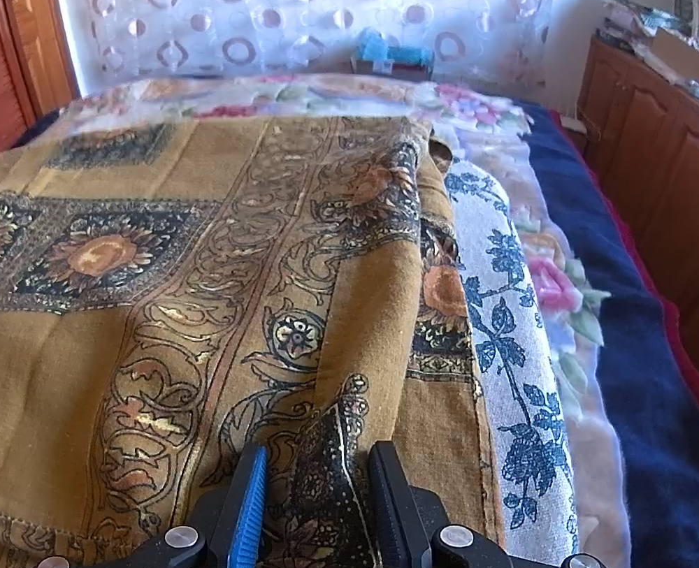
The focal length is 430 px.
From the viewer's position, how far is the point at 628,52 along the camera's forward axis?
1267mm

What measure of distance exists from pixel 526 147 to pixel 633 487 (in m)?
0.785

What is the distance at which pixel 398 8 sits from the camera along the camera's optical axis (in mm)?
1565

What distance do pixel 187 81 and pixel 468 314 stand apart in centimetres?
133.7

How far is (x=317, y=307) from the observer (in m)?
0.145

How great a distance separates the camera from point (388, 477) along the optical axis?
89 mm

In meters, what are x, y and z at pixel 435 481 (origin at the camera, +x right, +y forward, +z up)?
(0.027, 0.117, -0.058)

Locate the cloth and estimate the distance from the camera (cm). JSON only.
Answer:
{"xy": [328, 485], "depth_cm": 9.4}

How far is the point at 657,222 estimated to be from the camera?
3.848 feet

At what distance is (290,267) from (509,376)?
91mm

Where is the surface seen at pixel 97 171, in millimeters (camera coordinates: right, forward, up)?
(-157, 233, 77)

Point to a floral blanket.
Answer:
(538, 276)

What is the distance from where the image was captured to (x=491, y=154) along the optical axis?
2.860 feet

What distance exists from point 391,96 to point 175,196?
3.297 feet

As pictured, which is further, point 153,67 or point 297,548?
point 153,67

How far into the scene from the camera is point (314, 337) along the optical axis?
13.5 centimetres

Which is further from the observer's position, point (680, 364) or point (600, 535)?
point (680, 364)

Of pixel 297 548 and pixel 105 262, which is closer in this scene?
pixel 297 548

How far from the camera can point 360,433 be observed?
0.105 meters
